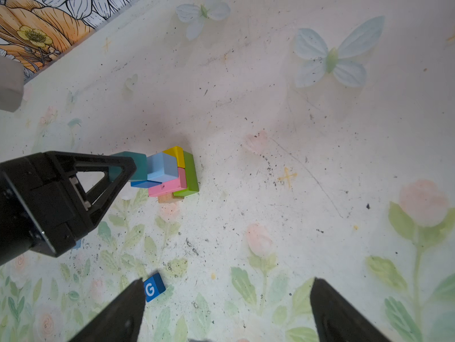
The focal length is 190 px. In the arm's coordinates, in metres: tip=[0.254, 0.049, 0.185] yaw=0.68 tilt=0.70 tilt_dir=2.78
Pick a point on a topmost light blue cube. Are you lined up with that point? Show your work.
Topmost light blue cube: pixel (162, 166)
Spot straight below the gripper: (278, 236)
Offset right in the image ≈ -0.131 m
Offset up in the image ≈ 0.084 m
Image right, in the arm's axes = (cos(yaw), sin(yaw)) = (cos(0.68), sin(0.68)) = (0.778, 0.629)
Image up, in the arm's axes = (-sin(yaw), cos(yaw)) = (-0.629, 0.778)
Move = offset right · image right + offset up · image up = -0.131 · (0.778, 0.629) + 0.084 · (-0.629, 0.778) = (-0.155, -0.017) m
Target = tip + move = (0.254, 0.049) + (-0.155, -0.017) = (0.099, 0.032) m
Distance to move = √((-0.155)² + (-0.017)²) = 0.156 m
Lined up (within 0.02 m)? 0.156 ≥ 0.02, so no
